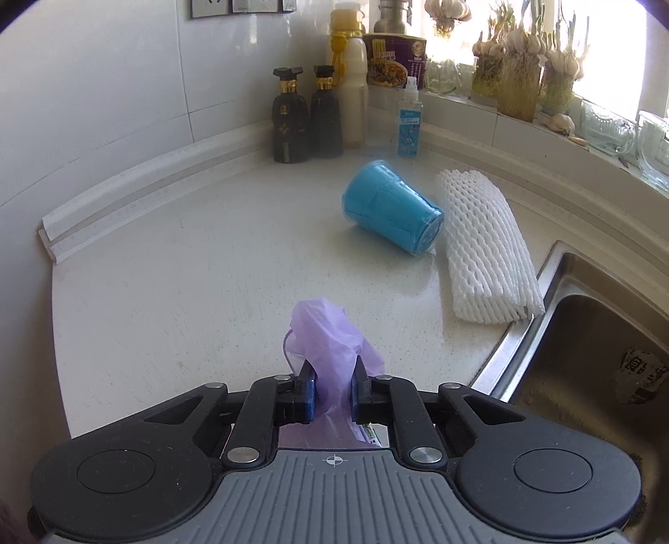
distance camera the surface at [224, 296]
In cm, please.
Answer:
Roughly 25.1 cm from the viewpoint.
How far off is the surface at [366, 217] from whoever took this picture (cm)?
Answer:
Somewhere near 28.7 cm.
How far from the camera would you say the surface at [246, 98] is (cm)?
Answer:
It's roughly 40.7 cm from the lens.
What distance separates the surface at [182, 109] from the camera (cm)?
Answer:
Estimated at 34.9 cm.
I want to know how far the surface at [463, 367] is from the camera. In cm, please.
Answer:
I'd say 19.9 cm.
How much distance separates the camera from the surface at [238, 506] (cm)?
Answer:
4.2 cm.
